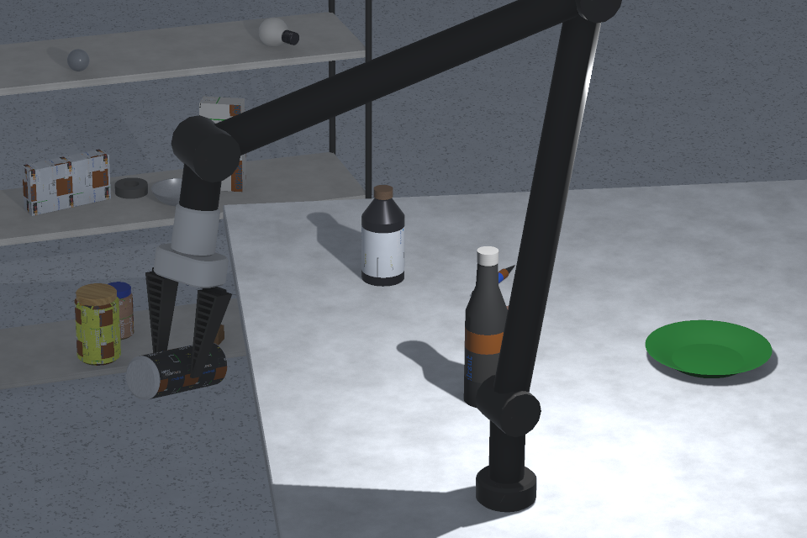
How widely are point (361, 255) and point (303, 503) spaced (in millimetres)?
722

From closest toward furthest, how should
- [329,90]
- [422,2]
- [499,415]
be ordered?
1. [329,90]
2. [499,415]
3. [422,2]

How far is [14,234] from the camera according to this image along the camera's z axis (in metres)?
5.159

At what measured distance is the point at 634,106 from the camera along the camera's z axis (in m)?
6.732

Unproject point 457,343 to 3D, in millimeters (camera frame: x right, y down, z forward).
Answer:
(80, 110, 3959)

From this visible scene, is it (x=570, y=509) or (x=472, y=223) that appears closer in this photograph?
(x=570, y=509)

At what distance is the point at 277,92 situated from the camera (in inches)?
268.12

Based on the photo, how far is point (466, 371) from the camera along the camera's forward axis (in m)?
3.759

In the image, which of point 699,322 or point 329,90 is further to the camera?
point 699,322

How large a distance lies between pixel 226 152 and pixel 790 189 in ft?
5.361

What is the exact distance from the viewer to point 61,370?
5.309 meters

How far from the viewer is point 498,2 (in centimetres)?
748.3

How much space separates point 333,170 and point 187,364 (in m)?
2.302

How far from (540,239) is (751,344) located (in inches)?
26.39

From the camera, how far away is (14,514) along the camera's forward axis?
480.5 cm

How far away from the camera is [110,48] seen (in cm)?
522.6

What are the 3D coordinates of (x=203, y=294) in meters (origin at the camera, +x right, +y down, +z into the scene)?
(-0.236, 0.030, 3.159)
